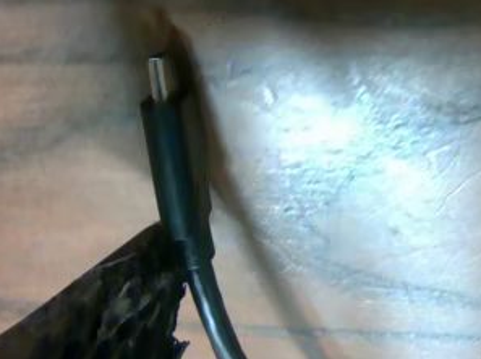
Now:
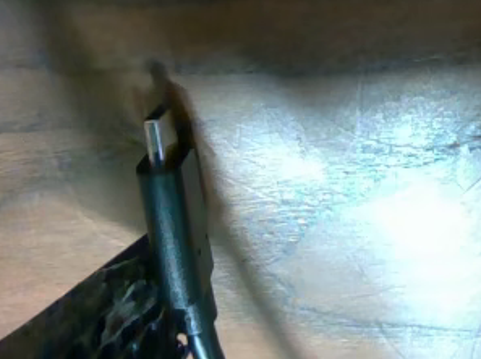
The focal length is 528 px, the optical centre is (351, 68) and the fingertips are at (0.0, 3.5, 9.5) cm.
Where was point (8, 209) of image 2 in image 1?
[69, 142]
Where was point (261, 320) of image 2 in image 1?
[262, 275]
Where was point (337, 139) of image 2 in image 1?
[342, 97]
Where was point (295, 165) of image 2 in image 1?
[301, 119]
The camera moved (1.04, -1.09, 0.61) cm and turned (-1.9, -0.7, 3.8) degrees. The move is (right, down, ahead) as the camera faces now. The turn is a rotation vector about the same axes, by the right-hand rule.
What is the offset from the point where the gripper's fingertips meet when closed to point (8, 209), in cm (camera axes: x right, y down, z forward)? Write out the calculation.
Match in image 1: (69, 142)
Lens distortion: small
Corrected for the turn = (69, 142) rotated by (1.9, 0.7, -3.8) degrees = (83, 142)
Disparity in x = 83 - 8 = 75 px
Pixels from centre = 83 - 351 = -268 px
Depth = (focal length * move right - pixels from centre * move ahead) / disparity = (528 * 1.04 - (-268) * 0.61) / 75 = (549.12 - (-163.48)) / 75 = 712.6 / 75 = 9.5 cm
Right of the camera = (x - centre x) * depth / focal length = (8 - 351) * 9.5 / 528 = -6.2 cm
Down from the camera = (y - centre y) * depth / focal length = (209 - 68) * 9.5 / 528 = 2.5 cm
Offset = (right, down, depth) - fingertips = (-6.2, 2.5, 9.5) - (0.0, 3.5, 9.5) = (-6.2, -1.0, 0.0) cm
Between the fingers? no
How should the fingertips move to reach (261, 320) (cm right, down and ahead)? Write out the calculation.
Match in image 1: (262, 275)
Lens distortion: small
Corrected for the turn = (262, 275) rotated by (1.9, 0.7, -3.8) degrees = (283, 260)
Disparity in y = 260 - 320 = -60 px
Pixels from centre = 260 - 68 = 192 px
Depth = (focal length * move down - pixels from centre * move ahead) / disparity = (528 * (-1.09) - 192 * 0.61) / (-60) = (-575.52 - 117.12) / (-60) = -692.64 / (-60) = 11.5 cm
Right of the camera = (x - centre x) * depth / focal length = (261 - 351) * 11.5 / 528 = -2.0 cm
Down from the camera = (y - centre y) * depth / focal length = (320 - 68) * 11.5 / 528 = 5.5 cm
Offset = (right, down, depth) - fingertips = (-2.0, 5.5, 11.5) - (0.0, 3.5, 9.5) = (-2.0, 2.0, 2.0) cm
Between the fingers? no
